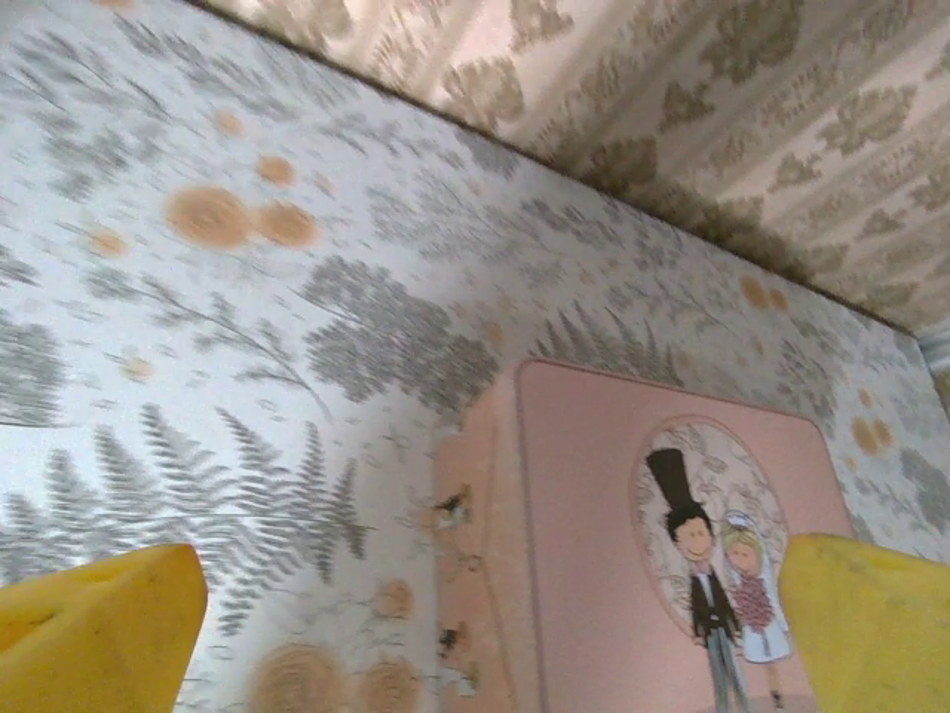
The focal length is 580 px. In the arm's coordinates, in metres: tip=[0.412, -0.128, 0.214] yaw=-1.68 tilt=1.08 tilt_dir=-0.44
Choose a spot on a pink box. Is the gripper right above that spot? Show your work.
Pink box: at (575, 608)
Going straight down, the gripper lands at: (247, 647)
Offset right in the picture ≈ 0.106 m
Offset up in the picture ≈ 0.012 m
Picture right, in the arm's axes = (cos(yaw), sin(yaw)) = (cos(-1.68), sin(-1.68)) = (-0.109, -0.994)
Picture up, in the arm's axes = (-sin(yaw), cos(yaw)) = (0.994, -0.109)
Move = offset right · picture right + offset up · picture up = 0.106 · (-0.109, -0.994) + 0.012 · (0.994, -0.109) = (0.000, -0.107) m
New position = tip + move = (0.412, -0.128) + (0.000, -0.107) = (0.412, -0.235) m
Length of the move = √(0.000² + (-0.107)²) = 0.107 m
Lined up (within 0.02 m)? 0.107 ≥ 0.02, so no
